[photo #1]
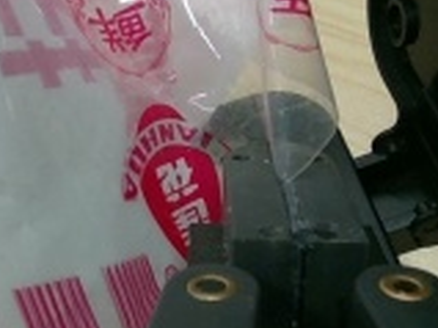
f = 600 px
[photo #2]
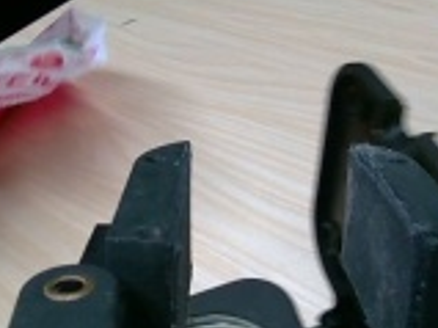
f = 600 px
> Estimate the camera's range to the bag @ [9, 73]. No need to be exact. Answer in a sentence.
The bag @ [9, 73] sits about 36 centimetres away.
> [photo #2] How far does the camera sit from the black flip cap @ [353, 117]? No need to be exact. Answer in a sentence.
It's about 16 centimetres away.
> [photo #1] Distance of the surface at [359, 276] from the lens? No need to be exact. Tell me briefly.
7 centimetres or so.
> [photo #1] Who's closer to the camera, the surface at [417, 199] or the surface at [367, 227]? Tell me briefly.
The surface at [367, 227], it seems.
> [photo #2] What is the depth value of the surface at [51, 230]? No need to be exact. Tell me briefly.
37 centimetres.
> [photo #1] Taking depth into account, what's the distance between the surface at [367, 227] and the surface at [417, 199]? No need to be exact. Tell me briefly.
roughly 3 centimetres
